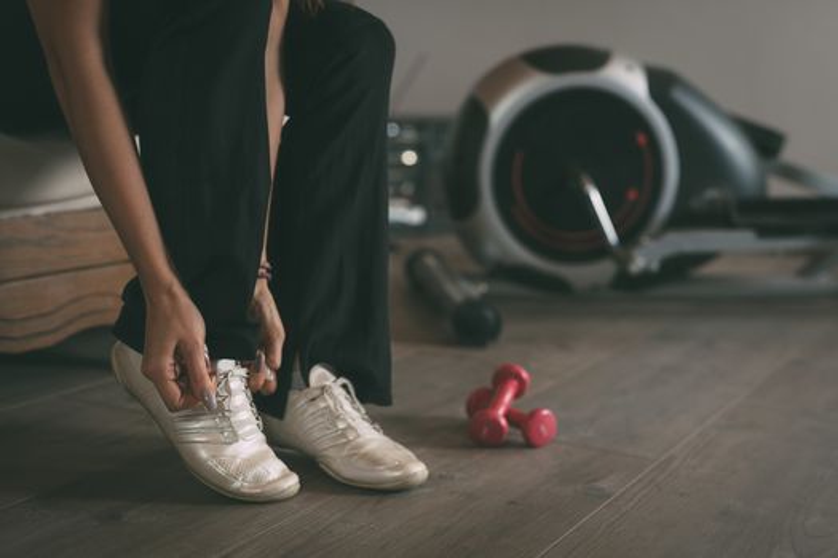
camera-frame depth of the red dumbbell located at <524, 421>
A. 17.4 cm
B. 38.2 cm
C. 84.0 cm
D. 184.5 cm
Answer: D
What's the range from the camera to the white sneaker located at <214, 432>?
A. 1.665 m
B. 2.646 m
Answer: A
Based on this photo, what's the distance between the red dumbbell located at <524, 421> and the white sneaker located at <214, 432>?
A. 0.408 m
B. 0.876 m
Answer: A
